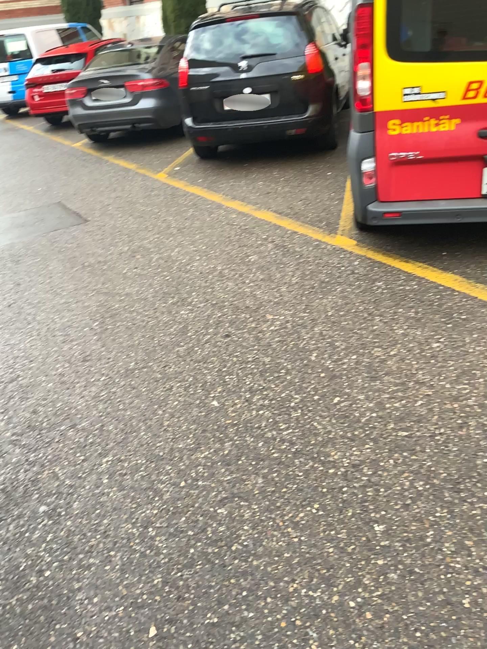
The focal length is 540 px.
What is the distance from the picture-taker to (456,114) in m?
3.02

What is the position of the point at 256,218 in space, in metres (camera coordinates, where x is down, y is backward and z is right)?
(-0.85, -4.62, 0.12)

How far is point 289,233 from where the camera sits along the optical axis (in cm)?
423

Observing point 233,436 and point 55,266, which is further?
point 55,266

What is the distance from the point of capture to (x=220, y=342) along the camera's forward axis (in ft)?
9.56

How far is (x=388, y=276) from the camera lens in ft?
11.1

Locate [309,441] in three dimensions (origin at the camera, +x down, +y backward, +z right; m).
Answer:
(0.50, -2.17, 0.27)

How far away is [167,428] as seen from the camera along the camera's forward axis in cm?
234

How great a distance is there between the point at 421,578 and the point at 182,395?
4.27 ft

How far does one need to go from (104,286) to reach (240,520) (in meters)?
2.30

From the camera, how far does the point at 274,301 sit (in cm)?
326

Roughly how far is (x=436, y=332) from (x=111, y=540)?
1.84 meters

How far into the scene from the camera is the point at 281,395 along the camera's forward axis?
245 centimetres

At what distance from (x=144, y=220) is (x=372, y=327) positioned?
276cm

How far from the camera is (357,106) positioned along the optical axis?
3.11m

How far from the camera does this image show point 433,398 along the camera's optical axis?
2.31m

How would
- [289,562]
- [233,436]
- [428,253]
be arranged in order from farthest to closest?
1. [428,253]
2. [233,436]
3. [289,562]

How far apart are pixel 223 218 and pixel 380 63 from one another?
80.1 inches

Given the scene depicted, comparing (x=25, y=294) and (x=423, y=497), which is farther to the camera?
(x=25, y=294)

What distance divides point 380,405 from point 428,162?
1671 millimetres

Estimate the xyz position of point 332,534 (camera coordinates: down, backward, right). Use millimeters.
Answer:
(716, -1773, 296)

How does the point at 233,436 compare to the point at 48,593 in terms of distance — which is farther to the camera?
the point at 233,436

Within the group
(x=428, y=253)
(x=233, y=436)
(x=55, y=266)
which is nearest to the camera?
(x=233, y=436)
